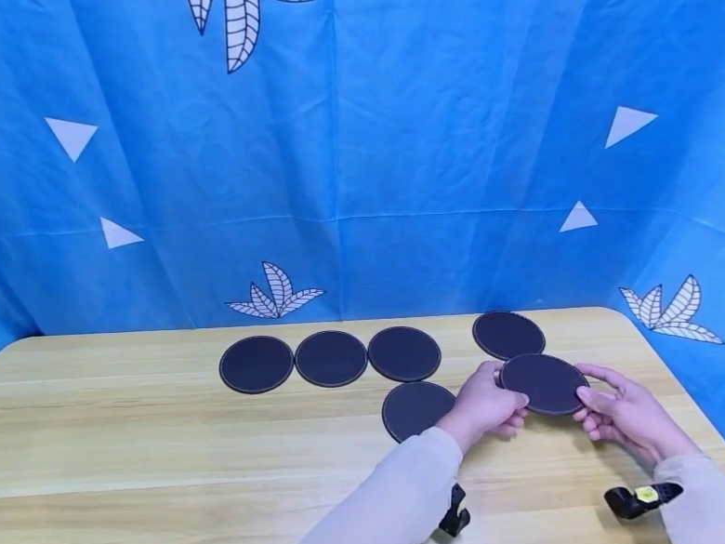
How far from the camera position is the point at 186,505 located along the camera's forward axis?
0.499 m

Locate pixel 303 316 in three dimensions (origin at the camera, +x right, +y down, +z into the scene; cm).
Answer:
(-9.6, 8.0, 70.9)

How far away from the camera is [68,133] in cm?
46.3

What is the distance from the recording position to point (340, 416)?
59.1 centimetres

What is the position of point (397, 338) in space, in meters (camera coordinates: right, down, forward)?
(0.055, 0.116, 0.697)

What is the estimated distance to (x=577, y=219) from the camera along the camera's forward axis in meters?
0.622

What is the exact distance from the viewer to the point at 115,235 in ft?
1.848

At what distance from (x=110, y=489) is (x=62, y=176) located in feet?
1.373

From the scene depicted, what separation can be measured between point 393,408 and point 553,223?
1.183ft

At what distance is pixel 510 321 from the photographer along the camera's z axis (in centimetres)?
74.0

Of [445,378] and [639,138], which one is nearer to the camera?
[639,138]

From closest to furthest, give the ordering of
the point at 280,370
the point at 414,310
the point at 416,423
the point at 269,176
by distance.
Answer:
the point at 269,176
the point at 416,423
the point at 280,370
the point at 414,310

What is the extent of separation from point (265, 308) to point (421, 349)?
0.838 feet

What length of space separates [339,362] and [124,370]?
328mm

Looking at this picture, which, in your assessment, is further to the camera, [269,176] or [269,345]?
[269,345]

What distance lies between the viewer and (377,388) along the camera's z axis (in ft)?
2.041

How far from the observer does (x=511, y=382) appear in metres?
0.602

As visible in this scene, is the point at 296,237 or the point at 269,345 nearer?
the point at 296,237

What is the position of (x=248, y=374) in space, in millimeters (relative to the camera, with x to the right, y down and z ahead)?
(-170, 168, 640)

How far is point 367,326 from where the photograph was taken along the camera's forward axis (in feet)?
2.345

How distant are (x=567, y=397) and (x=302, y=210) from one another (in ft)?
1.419

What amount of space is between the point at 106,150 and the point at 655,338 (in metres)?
0.836

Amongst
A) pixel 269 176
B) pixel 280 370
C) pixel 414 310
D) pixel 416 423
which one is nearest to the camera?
pixel 269 176
